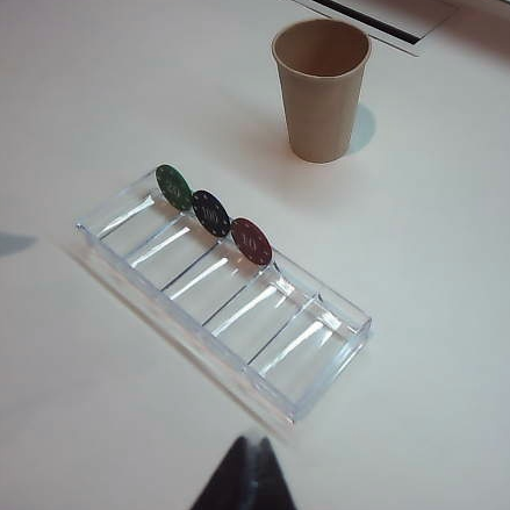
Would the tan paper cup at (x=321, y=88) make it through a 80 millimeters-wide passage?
Yes.

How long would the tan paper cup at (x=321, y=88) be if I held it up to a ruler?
110 millimeters.

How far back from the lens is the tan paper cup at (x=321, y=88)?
374 millimeters.

